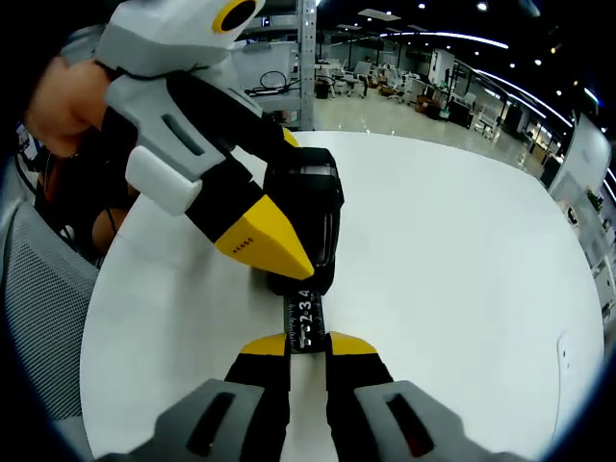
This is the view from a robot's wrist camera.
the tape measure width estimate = 2.3 centimetres
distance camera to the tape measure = 11.5 centimetres
